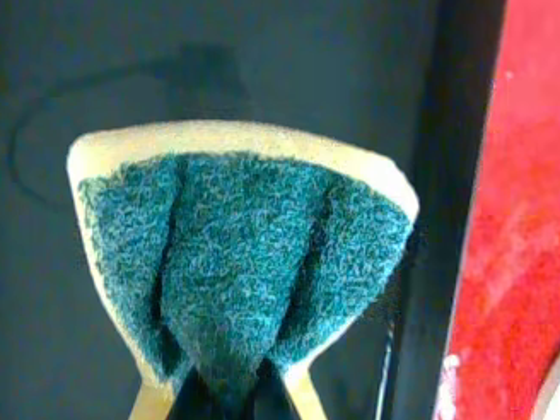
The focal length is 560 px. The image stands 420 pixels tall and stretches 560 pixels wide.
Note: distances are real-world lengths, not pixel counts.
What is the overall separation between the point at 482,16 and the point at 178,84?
0.349ft

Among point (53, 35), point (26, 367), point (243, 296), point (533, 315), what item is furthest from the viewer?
point (533, 315)

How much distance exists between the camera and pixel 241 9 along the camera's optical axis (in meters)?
0.20

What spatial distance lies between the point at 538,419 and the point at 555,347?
0.03 meters

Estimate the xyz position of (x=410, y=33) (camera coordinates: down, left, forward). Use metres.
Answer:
(-0.066, -0.049, 0.210)

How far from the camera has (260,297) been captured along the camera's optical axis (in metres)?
0.08

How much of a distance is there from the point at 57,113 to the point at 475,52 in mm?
148

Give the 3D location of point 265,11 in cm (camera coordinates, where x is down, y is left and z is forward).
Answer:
(-7.3, 0.6, 20.1)

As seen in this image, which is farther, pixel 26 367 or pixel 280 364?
pixel 26 367

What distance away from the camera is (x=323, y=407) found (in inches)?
9.47

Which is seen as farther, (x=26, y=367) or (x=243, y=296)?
(x=26, y=367)

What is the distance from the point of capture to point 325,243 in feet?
0.27

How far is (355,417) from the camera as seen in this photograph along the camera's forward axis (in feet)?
0.80

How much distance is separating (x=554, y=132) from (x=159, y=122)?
0.16 metres

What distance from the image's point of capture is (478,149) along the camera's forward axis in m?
0.18

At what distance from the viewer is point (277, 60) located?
0.21 m

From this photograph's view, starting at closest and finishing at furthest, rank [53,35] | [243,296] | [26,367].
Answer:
[243,296] < [53,35] < [26,367]

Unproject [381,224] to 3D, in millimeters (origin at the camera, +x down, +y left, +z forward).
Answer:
(2, -14, 80)

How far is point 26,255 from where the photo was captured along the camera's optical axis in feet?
0.69

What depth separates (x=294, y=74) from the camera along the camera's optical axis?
0.683ft

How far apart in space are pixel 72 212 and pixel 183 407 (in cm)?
15.1

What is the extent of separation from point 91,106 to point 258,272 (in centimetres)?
14.4
